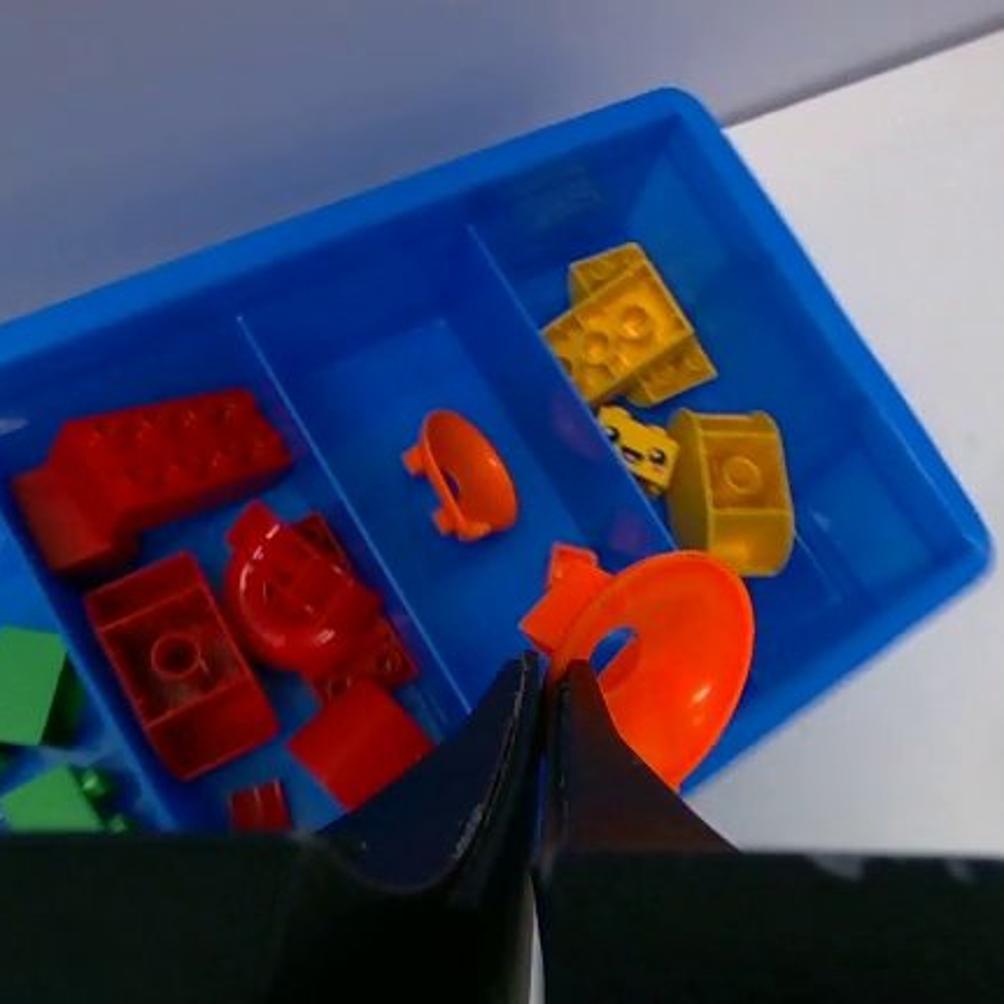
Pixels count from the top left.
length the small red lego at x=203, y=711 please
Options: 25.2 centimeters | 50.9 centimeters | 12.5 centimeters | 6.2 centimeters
6.2 centimeters
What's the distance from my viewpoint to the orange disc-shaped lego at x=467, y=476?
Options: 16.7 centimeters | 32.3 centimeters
32.3 centimeters
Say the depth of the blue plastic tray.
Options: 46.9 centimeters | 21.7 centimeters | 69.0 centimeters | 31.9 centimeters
31.9 centimeters
